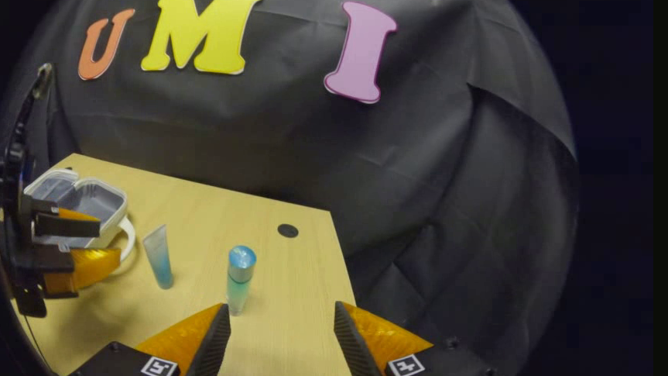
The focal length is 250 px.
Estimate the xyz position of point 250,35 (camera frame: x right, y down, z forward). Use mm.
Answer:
(-191, -483, 556)

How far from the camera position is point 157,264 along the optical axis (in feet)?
0.976

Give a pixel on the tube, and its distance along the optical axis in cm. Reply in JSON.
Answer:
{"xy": [159, 256], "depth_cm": 29.4}

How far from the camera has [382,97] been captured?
2.363ft

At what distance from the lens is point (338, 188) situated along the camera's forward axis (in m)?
0.826

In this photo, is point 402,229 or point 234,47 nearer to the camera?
point 234,47

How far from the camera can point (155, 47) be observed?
20.15 inches

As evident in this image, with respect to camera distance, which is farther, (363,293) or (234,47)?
(363,293)

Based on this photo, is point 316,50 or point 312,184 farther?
point 312,184

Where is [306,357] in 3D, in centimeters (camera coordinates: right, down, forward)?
(-2.7, 30.8, 32.6)

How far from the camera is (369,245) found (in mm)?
979

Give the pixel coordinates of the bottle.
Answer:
[240, 278]

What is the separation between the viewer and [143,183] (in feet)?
1.999

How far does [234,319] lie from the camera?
0.349 m

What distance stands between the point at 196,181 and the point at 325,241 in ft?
1.476

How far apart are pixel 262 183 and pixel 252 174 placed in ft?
0.145

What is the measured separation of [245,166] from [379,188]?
1.456ft

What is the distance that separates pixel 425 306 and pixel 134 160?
1259 millimetres

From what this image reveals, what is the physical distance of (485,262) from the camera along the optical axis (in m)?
0.747
